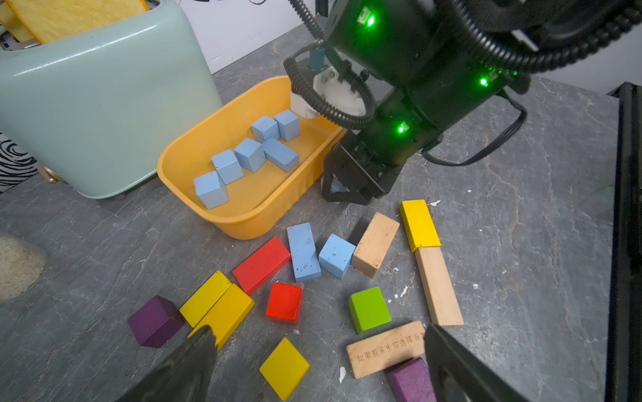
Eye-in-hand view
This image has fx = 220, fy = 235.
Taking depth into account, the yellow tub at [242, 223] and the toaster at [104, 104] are 19.8 cm apart.
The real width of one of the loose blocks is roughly 3.2 cm.
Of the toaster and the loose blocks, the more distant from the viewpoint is the toaster.
